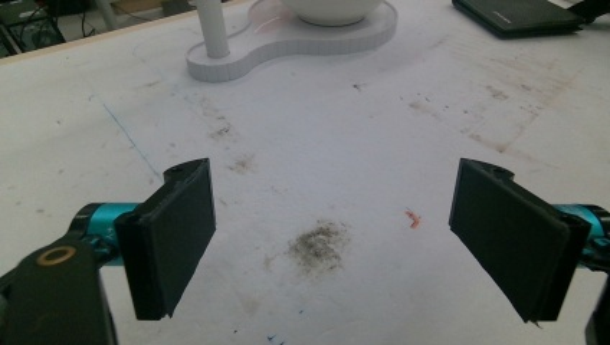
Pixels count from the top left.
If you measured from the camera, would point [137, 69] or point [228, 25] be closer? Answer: Point [137, 69]
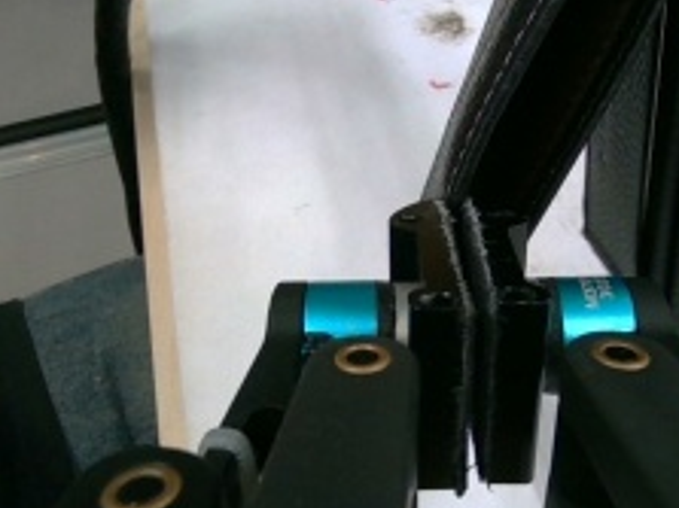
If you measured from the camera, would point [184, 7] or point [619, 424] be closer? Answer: Point [619, 424]
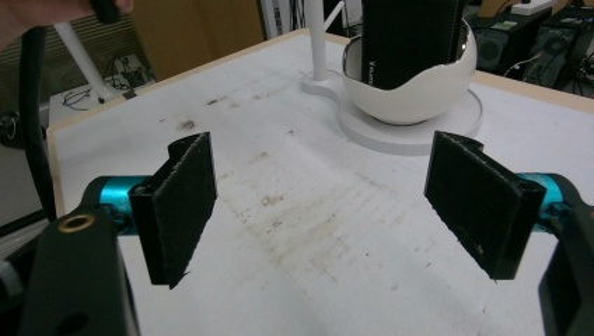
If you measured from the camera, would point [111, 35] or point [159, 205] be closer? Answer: Point [159, 205]
